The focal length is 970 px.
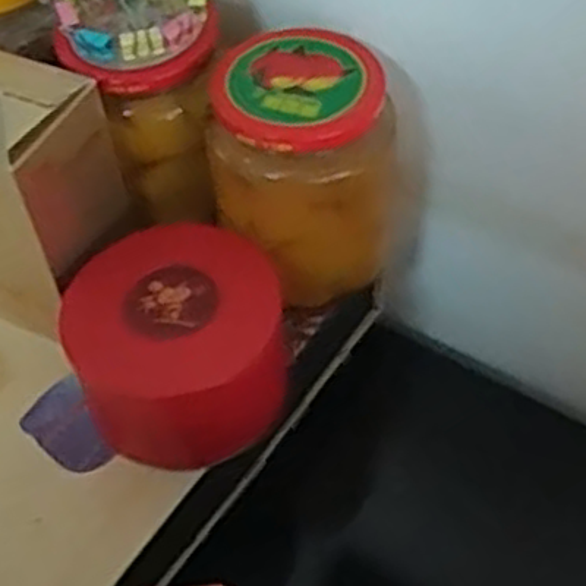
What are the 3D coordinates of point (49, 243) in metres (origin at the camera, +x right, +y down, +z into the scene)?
(-0.116, -0.024, 0.464)

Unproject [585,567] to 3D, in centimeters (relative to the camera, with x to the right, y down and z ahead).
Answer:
(18.0, 16.6, 62.1)

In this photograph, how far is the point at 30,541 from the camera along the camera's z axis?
46.3 cm

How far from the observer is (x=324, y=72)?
17.88 inches

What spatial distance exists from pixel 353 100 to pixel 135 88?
0.356 ft

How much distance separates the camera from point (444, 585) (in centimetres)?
67.4

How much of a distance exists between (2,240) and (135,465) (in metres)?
0.125

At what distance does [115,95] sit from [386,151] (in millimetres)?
135

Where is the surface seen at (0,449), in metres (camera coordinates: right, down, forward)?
(-0.143, 0.074, 0.491)

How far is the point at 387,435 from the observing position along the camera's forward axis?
729mm

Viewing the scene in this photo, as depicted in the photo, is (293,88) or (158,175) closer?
(293,88)

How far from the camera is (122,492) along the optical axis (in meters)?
0.470

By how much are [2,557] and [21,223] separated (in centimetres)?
15.1

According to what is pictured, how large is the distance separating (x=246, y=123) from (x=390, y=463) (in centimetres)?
35.8

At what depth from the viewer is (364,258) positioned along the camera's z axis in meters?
0.491

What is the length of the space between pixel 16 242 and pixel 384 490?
0.363 metres

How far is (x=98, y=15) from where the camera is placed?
475mm

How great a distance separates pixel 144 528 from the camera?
45.9 centimetres

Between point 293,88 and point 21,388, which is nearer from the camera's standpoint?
point 293,88

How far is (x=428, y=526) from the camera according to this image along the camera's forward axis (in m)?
0.690
